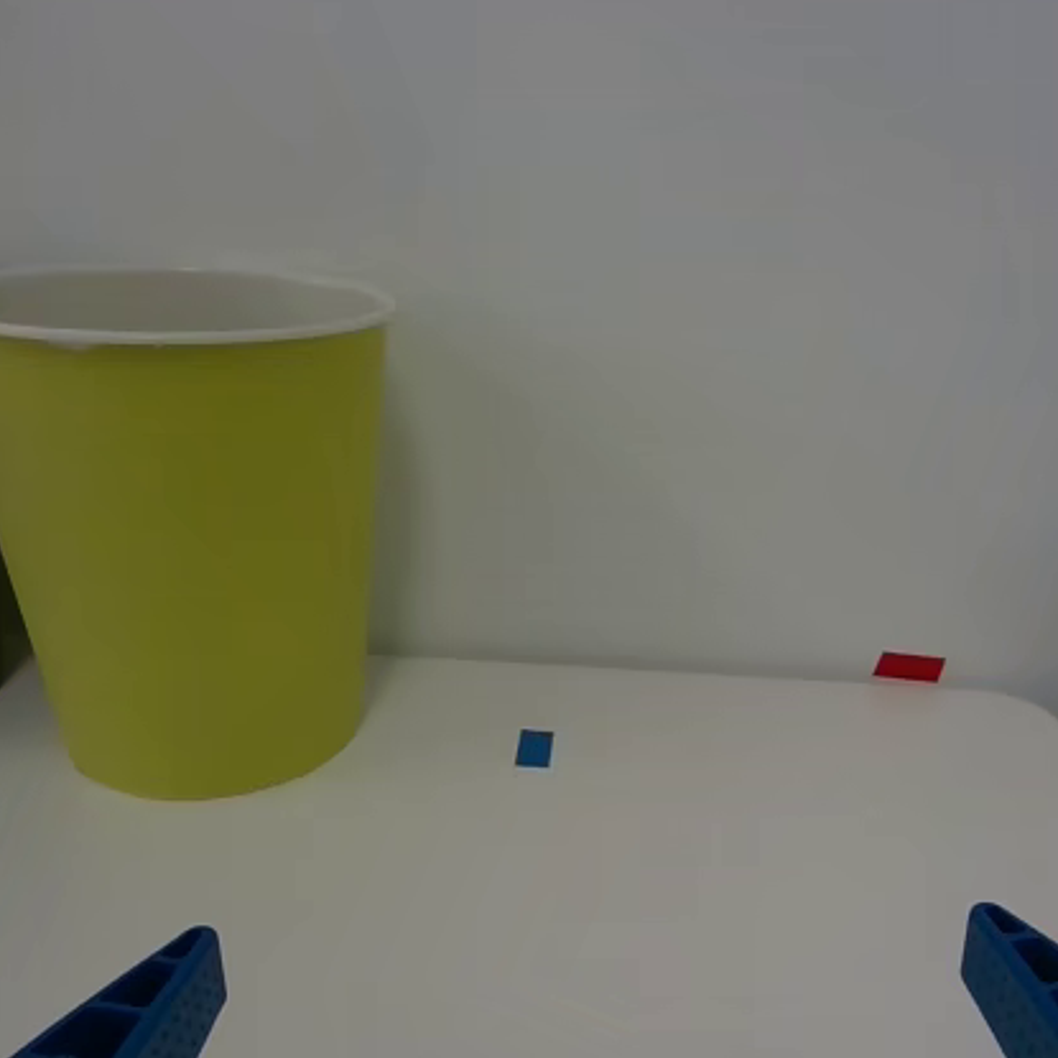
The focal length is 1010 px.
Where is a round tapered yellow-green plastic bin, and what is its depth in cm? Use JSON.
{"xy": [184, 521], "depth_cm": 42.4}
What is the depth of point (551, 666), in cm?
65.6
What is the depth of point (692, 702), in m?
0.63
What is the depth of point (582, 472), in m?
0.61
